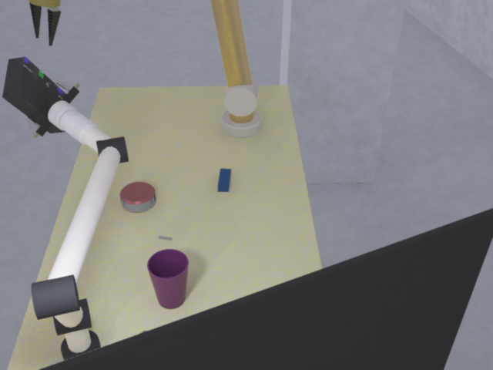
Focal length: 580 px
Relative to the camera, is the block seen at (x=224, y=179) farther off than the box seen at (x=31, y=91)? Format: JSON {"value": true}
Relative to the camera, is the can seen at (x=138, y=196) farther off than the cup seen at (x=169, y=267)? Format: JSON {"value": true}
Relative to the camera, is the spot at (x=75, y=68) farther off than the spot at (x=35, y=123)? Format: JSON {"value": true}
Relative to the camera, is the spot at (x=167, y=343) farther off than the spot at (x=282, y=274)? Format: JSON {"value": false}
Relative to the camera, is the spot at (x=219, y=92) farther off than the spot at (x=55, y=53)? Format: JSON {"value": false}
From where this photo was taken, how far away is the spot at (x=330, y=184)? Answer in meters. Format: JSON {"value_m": 2.90}
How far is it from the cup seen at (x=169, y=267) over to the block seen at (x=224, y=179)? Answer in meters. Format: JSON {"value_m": 0.36}
